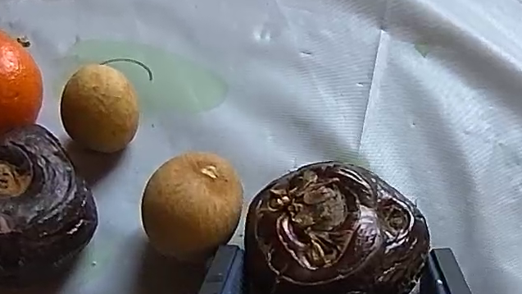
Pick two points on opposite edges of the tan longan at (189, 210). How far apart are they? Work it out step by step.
Real span ≈ 2.8 cm
Edge pixels: (174, 258), (209, 152)
Span in the image = √((209 - 174)² + (258 - 152)²) = 112 px
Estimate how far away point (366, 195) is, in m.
0.114
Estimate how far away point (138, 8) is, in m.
0.191
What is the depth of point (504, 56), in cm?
17.9
